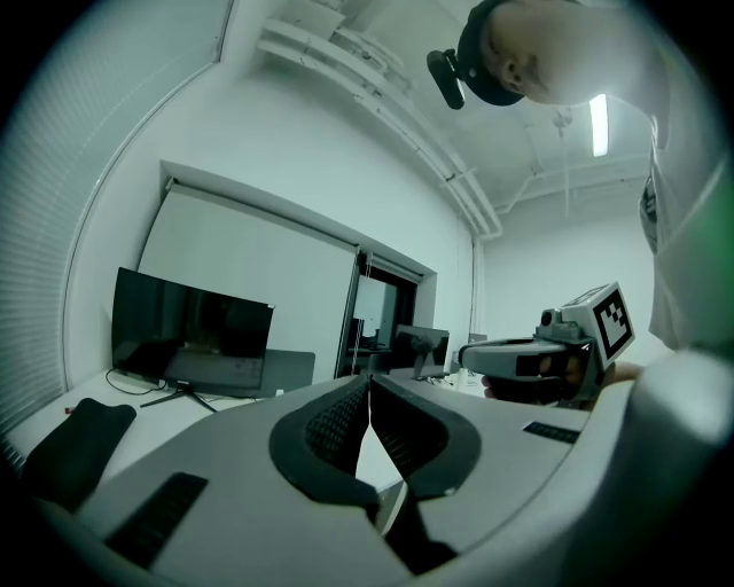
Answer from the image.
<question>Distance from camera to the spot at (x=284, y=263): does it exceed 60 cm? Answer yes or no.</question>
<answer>yes</answer>
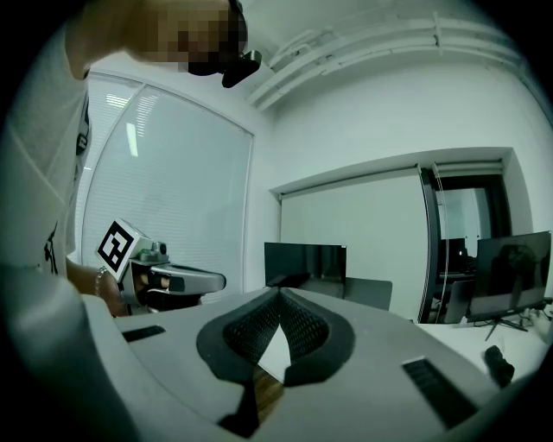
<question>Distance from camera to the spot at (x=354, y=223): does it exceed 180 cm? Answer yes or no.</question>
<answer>no</answer>
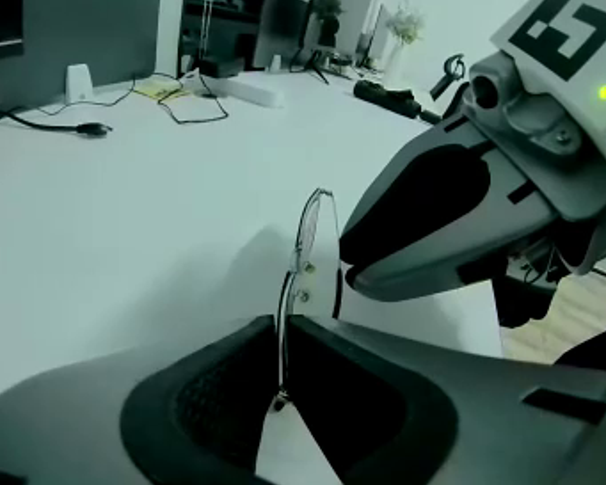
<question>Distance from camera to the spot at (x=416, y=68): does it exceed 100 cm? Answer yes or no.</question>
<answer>yes</answer>
